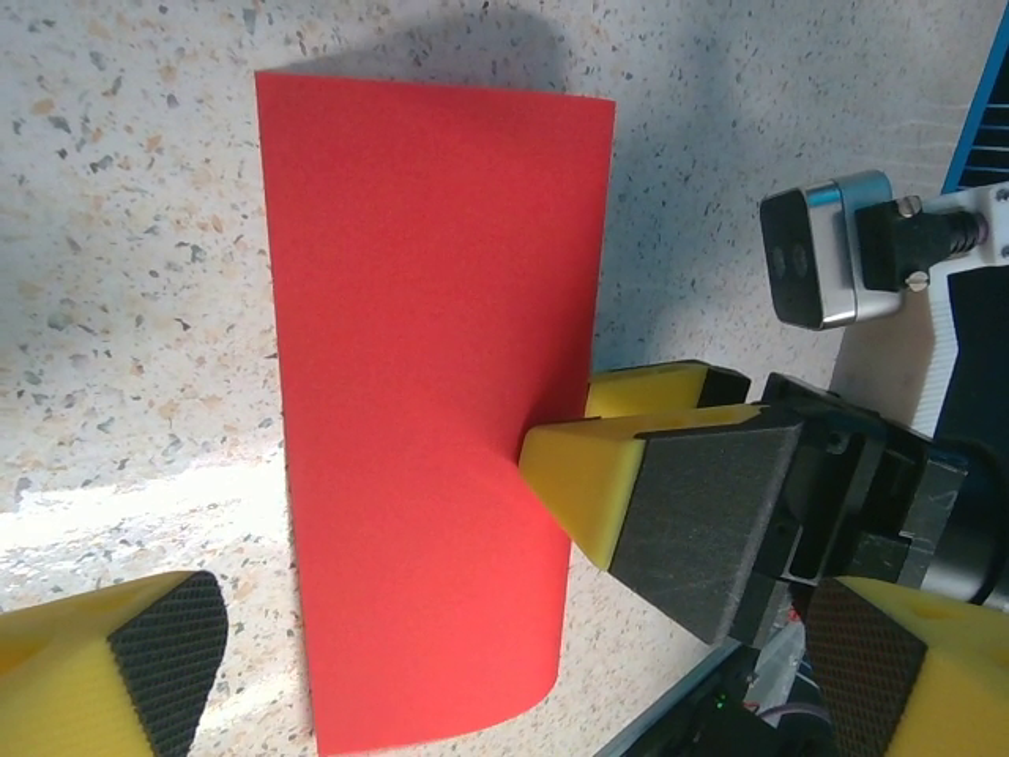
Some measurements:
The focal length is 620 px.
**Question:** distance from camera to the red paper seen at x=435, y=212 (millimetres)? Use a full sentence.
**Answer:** From where the picture was taken, the red paper seen at x=435, y=212 is about 150 mm away.

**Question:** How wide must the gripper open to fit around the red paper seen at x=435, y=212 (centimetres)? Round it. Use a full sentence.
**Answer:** To fit around the red paper seen at x=435, y=212, the fingers should spread 9 cm.

